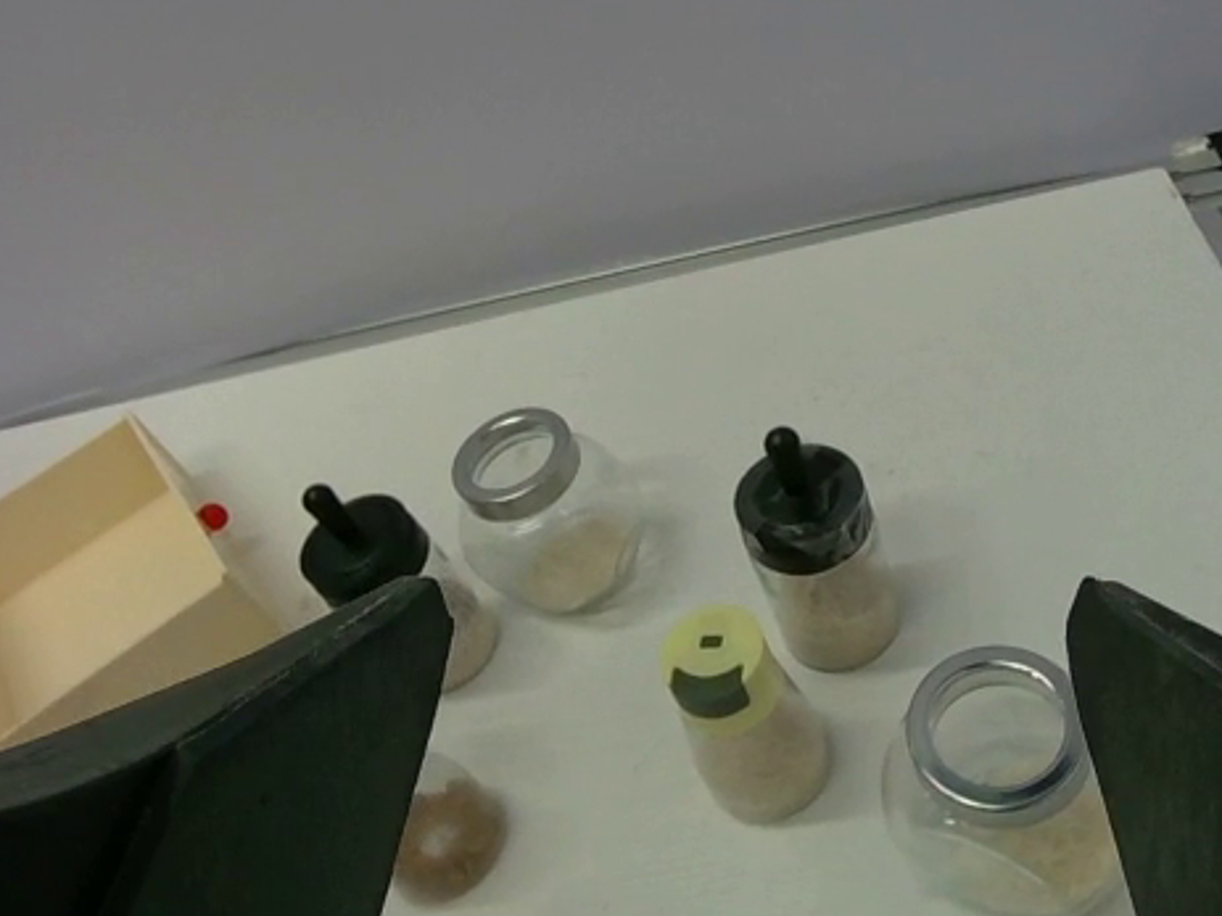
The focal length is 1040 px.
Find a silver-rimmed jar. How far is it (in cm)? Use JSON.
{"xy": [991, 793], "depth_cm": 37.6}
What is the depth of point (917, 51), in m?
0.730
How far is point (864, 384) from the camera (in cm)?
67.7
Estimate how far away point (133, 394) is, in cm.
91.5
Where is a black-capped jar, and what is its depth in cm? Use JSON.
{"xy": [803, 508], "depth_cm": 47.1}
